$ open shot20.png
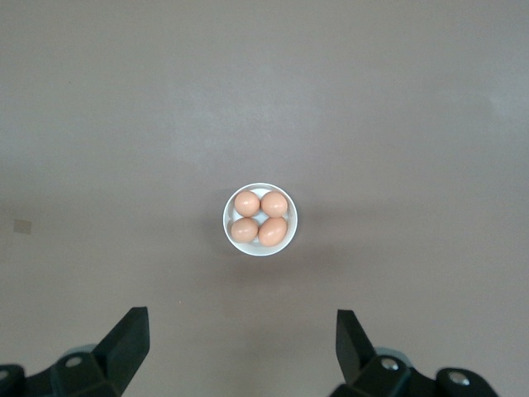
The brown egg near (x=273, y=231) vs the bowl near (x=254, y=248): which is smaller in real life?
the brown egg
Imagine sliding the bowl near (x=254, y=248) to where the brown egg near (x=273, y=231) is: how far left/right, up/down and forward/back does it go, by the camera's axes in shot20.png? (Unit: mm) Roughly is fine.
right: 31 millimetres, up: 29 millimetres and back: 13 millimetres
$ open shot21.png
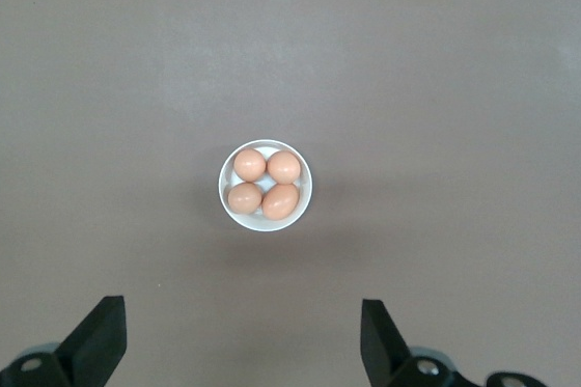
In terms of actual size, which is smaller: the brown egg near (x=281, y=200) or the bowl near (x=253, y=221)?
the brown egg
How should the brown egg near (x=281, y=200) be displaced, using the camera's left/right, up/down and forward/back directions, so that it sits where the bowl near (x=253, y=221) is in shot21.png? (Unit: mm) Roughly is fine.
left: 36 millimetres, down: 28 millimetres and forward: 10 millimetres
